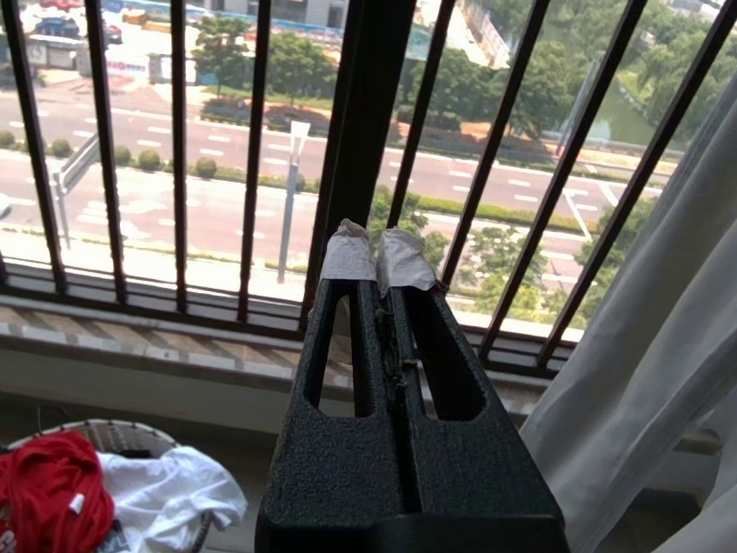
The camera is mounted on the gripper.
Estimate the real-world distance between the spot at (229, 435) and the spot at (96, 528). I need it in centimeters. 59.8
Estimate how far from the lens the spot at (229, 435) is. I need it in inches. 50.5
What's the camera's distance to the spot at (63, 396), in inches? 51.3
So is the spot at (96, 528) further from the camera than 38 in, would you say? nope
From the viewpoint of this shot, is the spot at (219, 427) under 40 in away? nope
